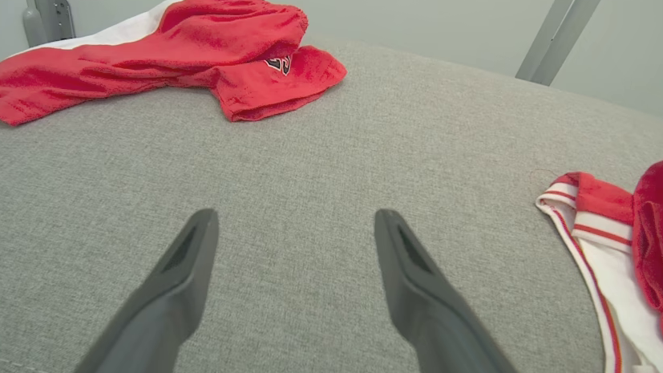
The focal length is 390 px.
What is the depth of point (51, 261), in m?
0.199
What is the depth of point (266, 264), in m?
0.211
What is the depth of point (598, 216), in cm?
23.8
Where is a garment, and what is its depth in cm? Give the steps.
Position in the image: (214, 41)
Edges: (8, 58), (326, 52)
Apparent span = √((326 - 8)² + (58 - 52)²) = 318 px
Actual span ≈ 27.5 cm
Depth = focal length · actual span / apparent span = 390 · 27.5 / 318 = 33.7 cm
